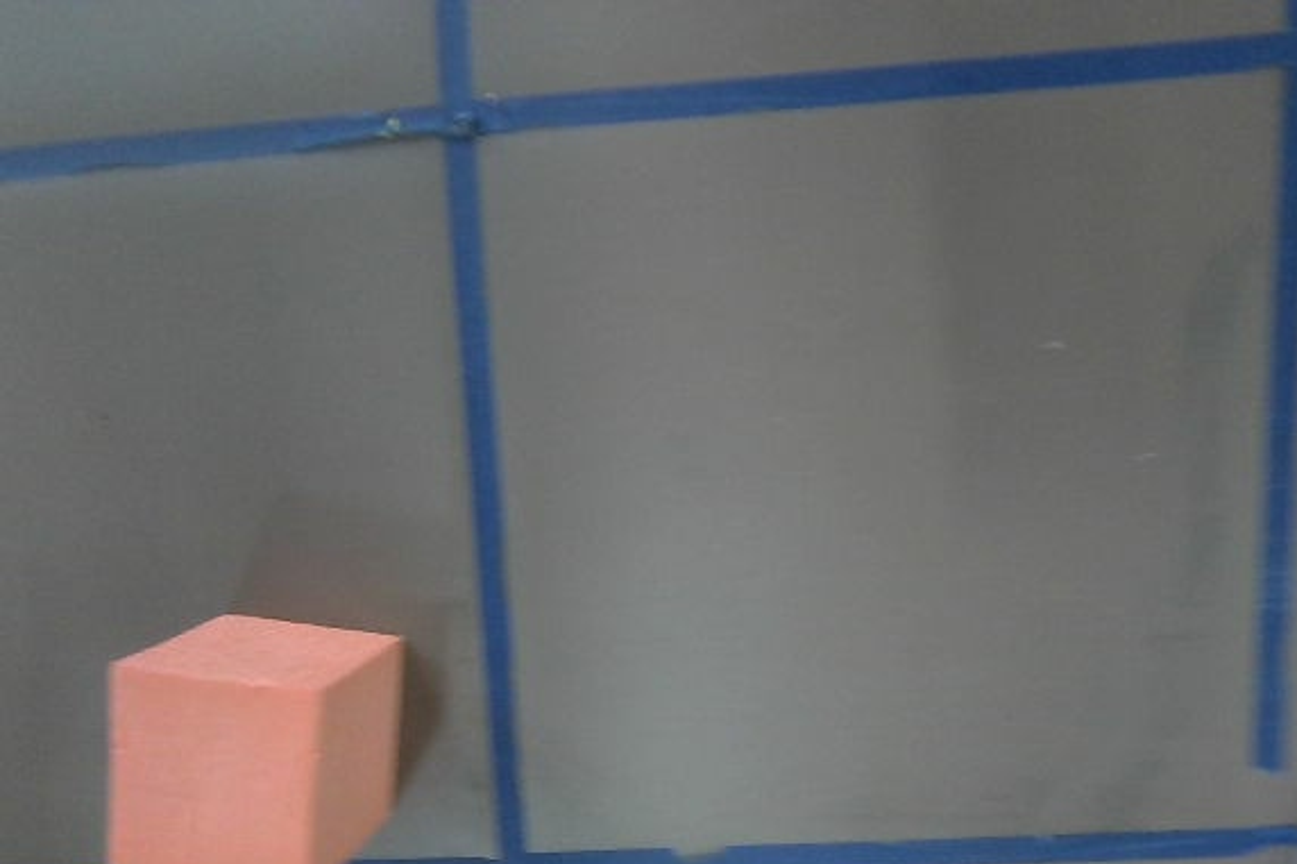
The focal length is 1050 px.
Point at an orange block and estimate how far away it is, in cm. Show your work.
Pixel: (255, 726)
Opposite edges: (111, 737), (395, 773)
Size in pixels = √((395 − 111)² + (773 − 737)²) = 286 px
Actual size ≈ 8.4 cm
Depth = focal length × actual size / size in pixels = 1050 × 8.4 / 286 = 30.8 cm
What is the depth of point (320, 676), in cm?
29.5
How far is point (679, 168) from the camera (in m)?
0.31
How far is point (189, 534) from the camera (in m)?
0.34
